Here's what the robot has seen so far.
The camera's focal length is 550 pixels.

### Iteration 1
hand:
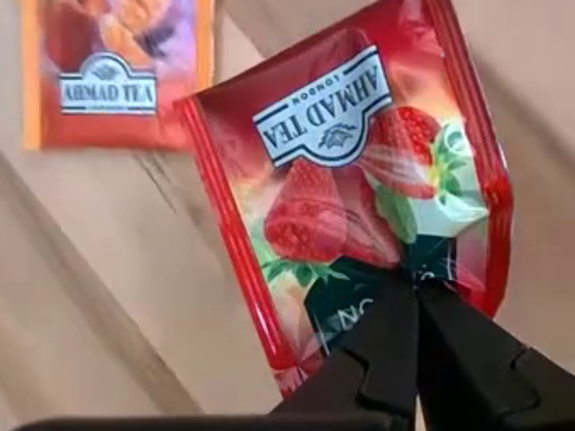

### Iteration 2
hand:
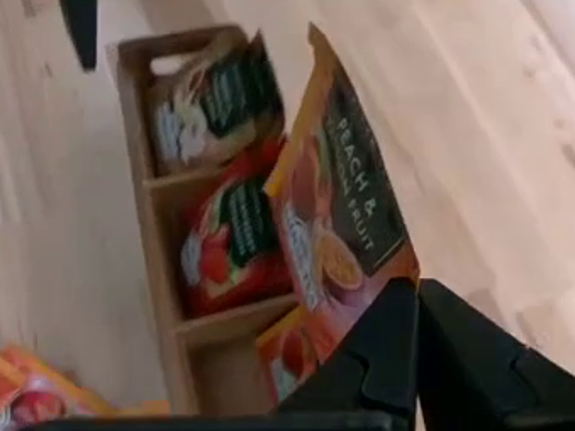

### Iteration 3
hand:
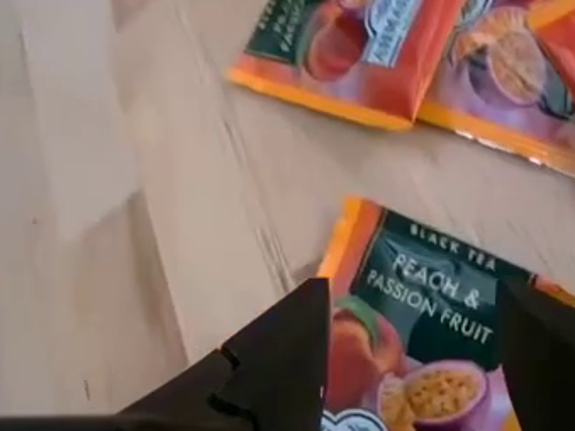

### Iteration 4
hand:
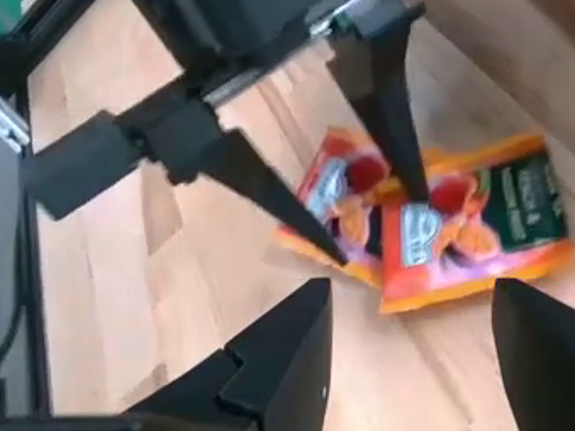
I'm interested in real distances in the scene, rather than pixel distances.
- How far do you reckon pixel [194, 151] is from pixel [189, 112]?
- 13mm
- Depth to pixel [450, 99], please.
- 245mm
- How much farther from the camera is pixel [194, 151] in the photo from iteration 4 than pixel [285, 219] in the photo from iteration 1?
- 84mm
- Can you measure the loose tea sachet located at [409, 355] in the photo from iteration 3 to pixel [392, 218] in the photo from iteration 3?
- 35mm
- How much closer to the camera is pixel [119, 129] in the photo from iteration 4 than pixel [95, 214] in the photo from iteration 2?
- 154mm
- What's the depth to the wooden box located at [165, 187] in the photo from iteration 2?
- 294mm
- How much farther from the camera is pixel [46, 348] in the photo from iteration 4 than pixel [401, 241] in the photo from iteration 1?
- 290mm
